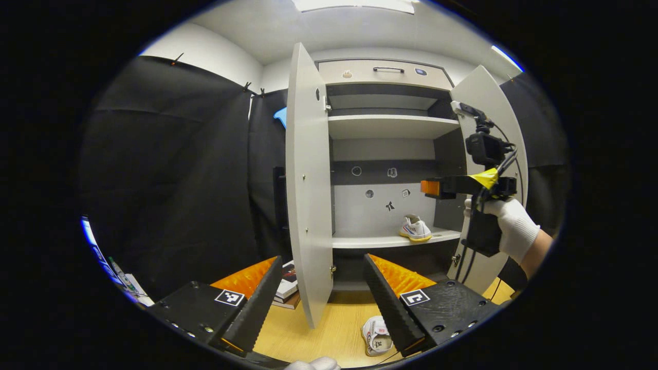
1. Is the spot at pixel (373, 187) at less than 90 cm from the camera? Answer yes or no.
Yes.
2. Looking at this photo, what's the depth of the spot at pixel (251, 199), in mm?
It's about 902 mm away.
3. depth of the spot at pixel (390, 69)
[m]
The camera is 0.429 m from the spot at pixel (390, 69).
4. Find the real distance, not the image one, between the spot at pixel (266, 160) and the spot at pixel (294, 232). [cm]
Roughly 78.8 cm in a straight line.
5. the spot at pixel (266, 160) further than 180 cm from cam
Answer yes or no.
No.
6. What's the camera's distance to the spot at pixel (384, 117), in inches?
I'd say 17.4 in.
